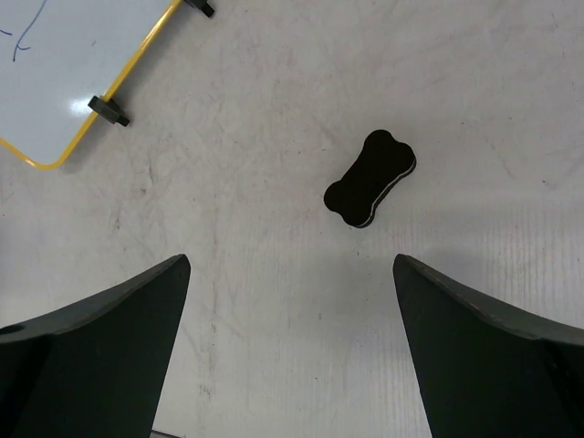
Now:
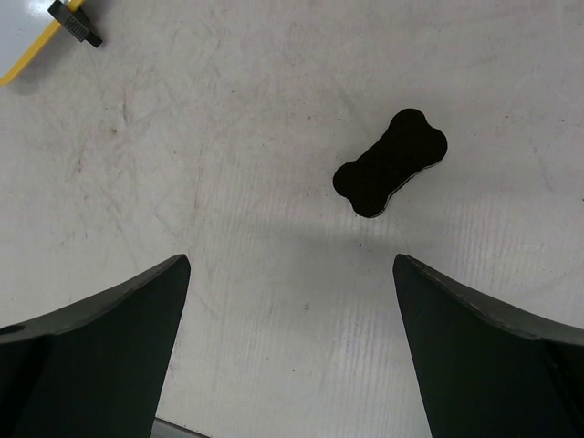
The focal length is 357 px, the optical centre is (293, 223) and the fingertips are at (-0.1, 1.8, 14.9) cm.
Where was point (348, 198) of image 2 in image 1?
[338, 213]
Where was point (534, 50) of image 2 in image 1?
[474, 67]
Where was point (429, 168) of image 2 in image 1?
[404, 176]
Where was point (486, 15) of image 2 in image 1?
[430, 47]
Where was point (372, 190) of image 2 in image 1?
[358, 202]
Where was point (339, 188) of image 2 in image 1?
[330, 205]
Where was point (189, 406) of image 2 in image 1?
[227, 427]
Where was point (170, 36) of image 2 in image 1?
[181, 107]
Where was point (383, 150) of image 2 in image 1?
[361, 167]
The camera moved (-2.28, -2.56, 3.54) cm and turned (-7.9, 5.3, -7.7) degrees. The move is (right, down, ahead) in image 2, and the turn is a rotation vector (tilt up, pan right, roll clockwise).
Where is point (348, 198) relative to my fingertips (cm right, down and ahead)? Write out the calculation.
Same point in image 1: (338, 213)
Lens distortion: small
Corrected for the turn = (338, 213) rotated by (7.9, -5.3, 7.7) degrees = (309, 168)
Shift in x = 309 - 348 = -39 px
Pixels from centre = 309 - 293 = 16 px
Depth = (focal length · move right - pixels from centre · move ahead) / shift = (357 · (-2.28) - 16 · 3.54) / (-39) = (-813.96 - 56.64) / (-39) = -870.6 / (-39) = 22.3 cm
Right of the camera = (x - centre x) · depth / focal length = (348 - 293) · 22.3 / 357 = 3.4 cm
Down from the camera = (y - centre y) · depth / focal length = (198 - 223) · 22.3 / 357 = -1.6 cm
Offset = (right, down, depth) - fingertips = (3.4, -1.6, 22.3) - (-0.1, 1.8, 14.9) = (3.5, -3.4, 7.4) cm
Between the fingers? no
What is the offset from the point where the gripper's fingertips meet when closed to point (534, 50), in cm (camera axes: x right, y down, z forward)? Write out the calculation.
Same point in image 1: (474, 67)
Lens distortion: small
Corrected for the turn = (474, 67) rotated by (7.9, -5.3, 7.7) degrees = (467, 38)
Shift in x = 467 - 534 = -67 px
Pixels from centre = 467 - 293 = 174 px
Depth = (focal length · move right - pixels from centre · move ahead) / shift = (357 · (-2.28) - 174 · 3.54) / (-67) = (-813.96 - 615.96) / (-67) = -1429.92 / (-67) = 21.3 cm
Right of the camera ≈ 14.6 cm
Down from the camera ≈ -10.5 cm
Offset = (right, down, depth) - fingertips = (14.6, -10.5, 21.3) - (-0.1, 1.8, 14.9) = (14.7, -12.3, 6.4) cm
Between the fingers? no
